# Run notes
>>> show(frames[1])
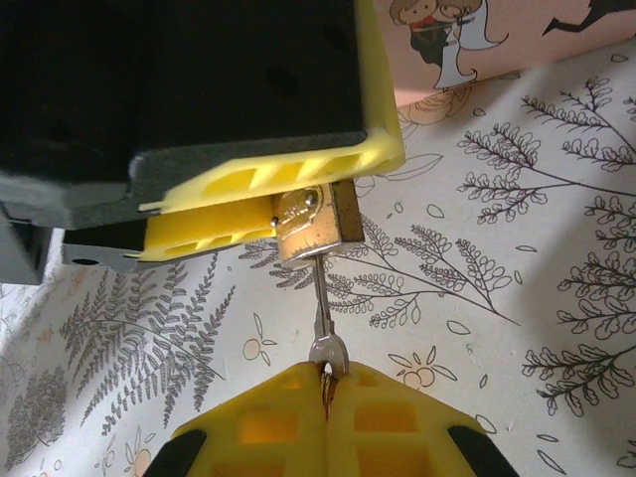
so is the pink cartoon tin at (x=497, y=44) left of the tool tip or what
No.
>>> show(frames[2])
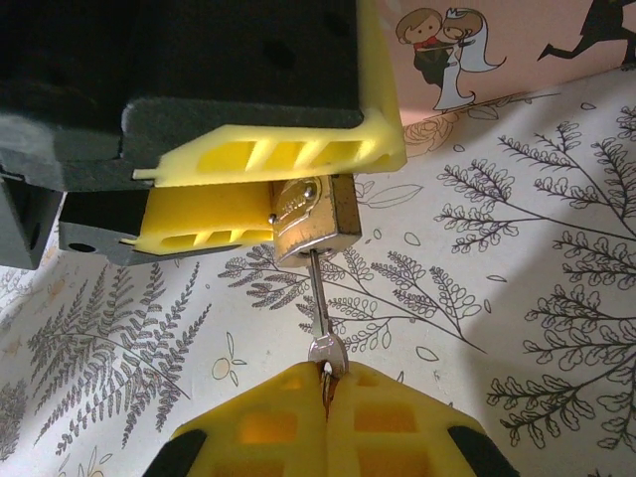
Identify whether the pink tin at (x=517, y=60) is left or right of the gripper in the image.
Right.
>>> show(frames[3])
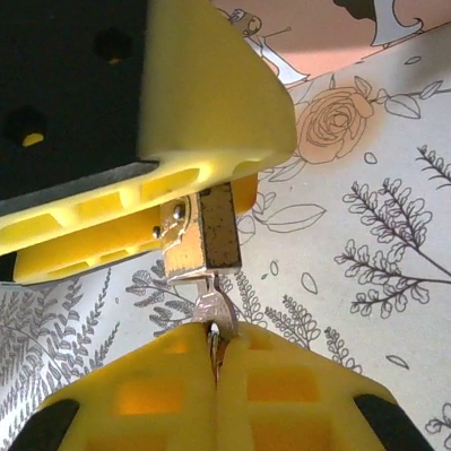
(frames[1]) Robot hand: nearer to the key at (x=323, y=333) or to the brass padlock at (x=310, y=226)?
The key.
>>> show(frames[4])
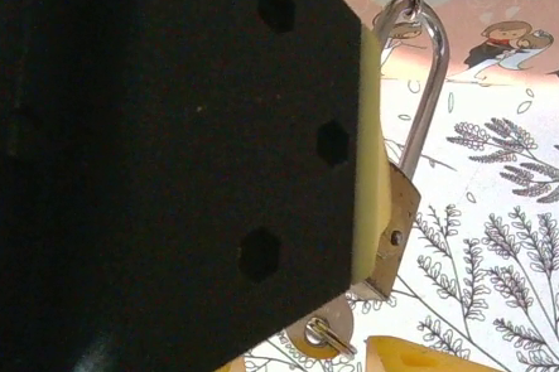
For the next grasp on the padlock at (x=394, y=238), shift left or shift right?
Right.
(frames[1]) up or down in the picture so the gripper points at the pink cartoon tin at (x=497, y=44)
Up.
